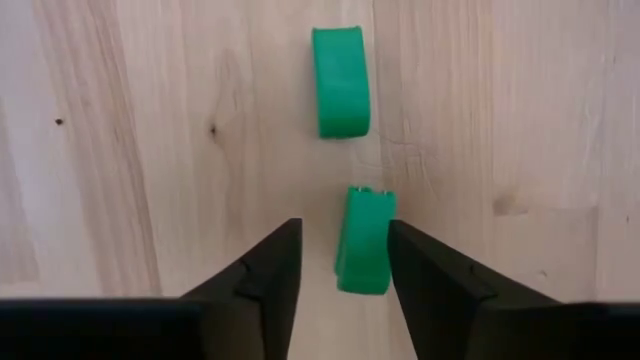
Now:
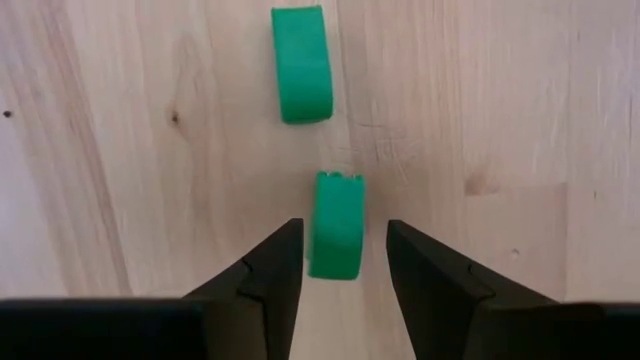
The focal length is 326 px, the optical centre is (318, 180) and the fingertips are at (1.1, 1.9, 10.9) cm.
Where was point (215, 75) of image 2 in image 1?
[254, 89]
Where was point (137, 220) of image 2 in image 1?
[172, 225]
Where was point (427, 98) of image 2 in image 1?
[459, 117]
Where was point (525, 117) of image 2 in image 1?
[557, 139]
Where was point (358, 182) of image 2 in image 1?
[389, 198]
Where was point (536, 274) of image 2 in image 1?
[563, 296]
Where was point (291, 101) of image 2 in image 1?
[329, 118]
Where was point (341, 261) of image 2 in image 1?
[370, 276]
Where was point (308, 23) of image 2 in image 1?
[348, 44]
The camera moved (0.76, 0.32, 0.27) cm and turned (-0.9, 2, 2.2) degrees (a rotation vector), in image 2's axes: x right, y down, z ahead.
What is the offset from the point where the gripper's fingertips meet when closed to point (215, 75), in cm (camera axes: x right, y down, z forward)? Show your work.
Match in image 1: (254, 89)
Lens distortion: small
With the camera's turn undone = (254, 89) rotated by (0.9, -2, -2.2) degrees = (238, 86)
Shift in x = 238 - 215 = 23 px
Pixels from centre = 238 - 318 = -80 px
Depth = (focal length · move right - pixels from centre · move ahead) / shift = (326 · 0.76 - (-80) · 0.27) / 23 = (247.76 - (-21.6)) / 23 = 269.36 / 23 = 11.7 cm
Right of the camera = (x - centre x) · depth / focal length = (215 - 318) · 11.7 / 326 = -3.7 cm
Down from the camera = (y - centre y) · depth / focal length = (75 - 180) · 11.7 / 326 = -3.8 cm
Offset = (right, down, depth) - fingertips = (-3.7, -3.8, 11.7) - (1.1, 1.9, 10.9) = (-4.8, -5.7, 0.8) cm
Between the fingers? no
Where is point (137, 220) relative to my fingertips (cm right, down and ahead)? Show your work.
Match in image 1: (172, 225)
Lens distortion: small
With the camera's turn undone = (172, 225) rotated by (0.9, -2, -2.2) degrees = (160, 226)
Shift in x = 160 - 137 = 23 px
Pixels from centre = 160 - 318 = -158 px
Depth = (focal length · move right - pixels from centre · move ahead) / shift = (326 · 0.76 - (-158) · 0.27) / 23 = (247.76 - (-42.66)) / 23 = 290.42 / 23 = 12.6 cm
Right of the camera = (x - centre x) · depth / focal length = (137 - 318) · 12.6 / 326 = -7.0 cm
Down from the camera = (y - centre y) · depth / focal length = (220 - 180) · 12.6 / 326 = 1.5 cm
Offset = (right, down, depth) - fingertips = (-7.0, 1.5, 12.6) - (1.1, 1.9, 10.9) = (-8.1, -0.4, 1.7) cm
Between the fingers? no
